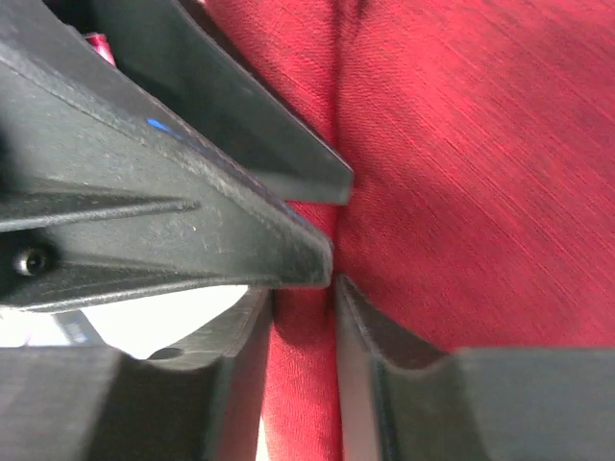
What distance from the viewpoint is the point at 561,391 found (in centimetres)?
3.2

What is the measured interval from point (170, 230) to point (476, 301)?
9.7cm

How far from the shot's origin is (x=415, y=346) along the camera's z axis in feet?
0.259

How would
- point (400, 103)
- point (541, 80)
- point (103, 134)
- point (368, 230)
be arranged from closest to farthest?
point (103, 134) < point (541, 80) < point (400, 103) < point (368, 230)

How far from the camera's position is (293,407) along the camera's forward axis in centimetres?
15.6

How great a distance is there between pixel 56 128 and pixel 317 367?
118mm

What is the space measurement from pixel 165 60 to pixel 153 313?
0.711 ft

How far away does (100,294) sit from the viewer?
9.0 centimetres

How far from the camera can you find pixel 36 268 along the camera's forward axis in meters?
0.094

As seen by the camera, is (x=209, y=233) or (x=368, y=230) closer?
(x=209, y=233)

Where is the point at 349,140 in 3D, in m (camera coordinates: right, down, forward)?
(0.014, -0.032, 0.128)

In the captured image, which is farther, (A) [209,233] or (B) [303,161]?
(B) [303,161]

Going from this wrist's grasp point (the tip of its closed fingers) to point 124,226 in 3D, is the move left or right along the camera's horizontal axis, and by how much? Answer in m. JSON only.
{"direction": "left", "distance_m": 0.042}

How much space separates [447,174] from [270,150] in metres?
0.056

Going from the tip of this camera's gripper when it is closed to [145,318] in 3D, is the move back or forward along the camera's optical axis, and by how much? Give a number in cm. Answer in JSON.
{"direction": "forward", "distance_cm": 14.4}

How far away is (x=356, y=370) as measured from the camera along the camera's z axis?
0.084 m

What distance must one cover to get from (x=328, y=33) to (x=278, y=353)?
11.5 cm

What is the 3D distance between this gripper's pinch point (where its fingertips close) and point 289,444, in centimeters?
7.4

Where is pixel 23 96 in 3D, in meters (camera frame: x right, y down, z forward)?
(-0.053, -0.026, 0.069)

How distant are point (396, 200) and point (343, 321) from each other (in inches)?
1.79

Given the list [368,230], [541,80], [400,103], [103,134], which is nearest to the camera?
[103,134]

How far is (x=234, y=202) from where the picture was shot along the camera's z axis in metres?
0.082

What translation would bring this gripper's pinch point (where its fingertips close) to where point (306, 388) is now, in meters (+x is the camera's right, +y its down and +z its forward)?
(0.001, 0.043, 0.003)

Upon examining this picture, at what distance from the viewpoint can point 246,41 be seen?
0.122 metres

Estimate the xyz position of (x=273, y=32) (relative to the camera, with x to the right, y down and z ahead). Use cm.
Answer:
(-1.1, -6.4, 11.9)

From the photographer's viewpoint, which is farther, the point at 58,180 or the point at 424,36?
the point at 424,36

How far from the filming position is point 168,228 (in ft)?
0.285
